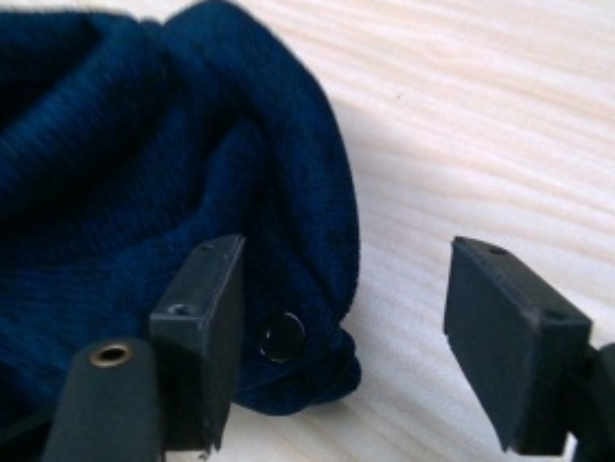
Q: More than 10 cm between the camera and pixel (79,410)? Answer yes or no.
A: No.
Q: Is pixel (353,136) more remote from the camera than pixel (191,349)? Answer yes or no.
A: Yes.
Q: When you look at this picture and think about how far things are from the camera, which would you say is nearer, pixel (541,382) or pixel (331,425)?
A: Pixel (541,382) is the nearer one.
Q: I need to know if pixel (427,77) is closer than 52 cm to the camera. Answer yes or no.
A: Yes.
